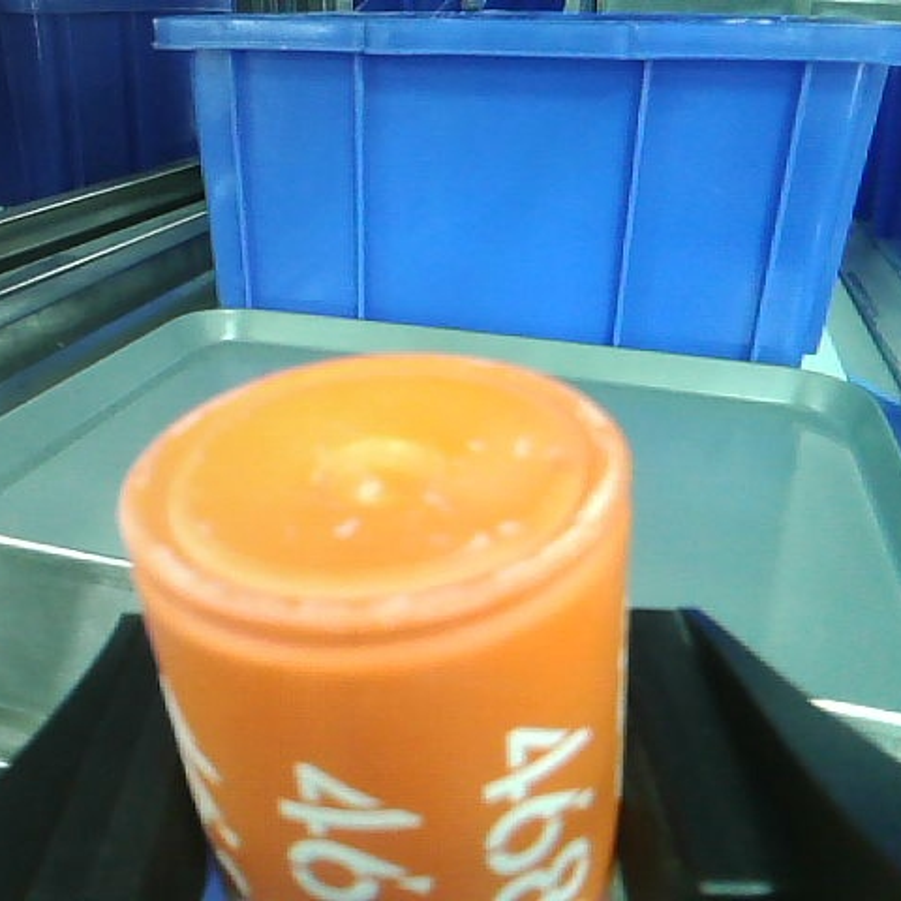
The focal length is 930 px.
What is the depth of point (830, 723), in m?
0.095
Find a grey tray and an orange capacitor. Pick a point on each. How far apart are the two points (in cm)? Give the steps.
Grey tray: at (785, 524), depth ≈ 35.6 cm
Orange capacitor: at (381, 543), depth ≈ 7.6 cm
Difference in the image plane ≈ 15.2 cm
Depth difference = 35.6 - 7.6 = 28.0 cm
Straight-line distance = sqrt(difference in the image plane^2 + depth difference^2) = sqrt(15.2^2 + 28.0^2) = 31.9 cm
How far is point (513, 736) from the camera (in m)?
0.076
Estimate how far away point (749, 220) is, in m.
0.446
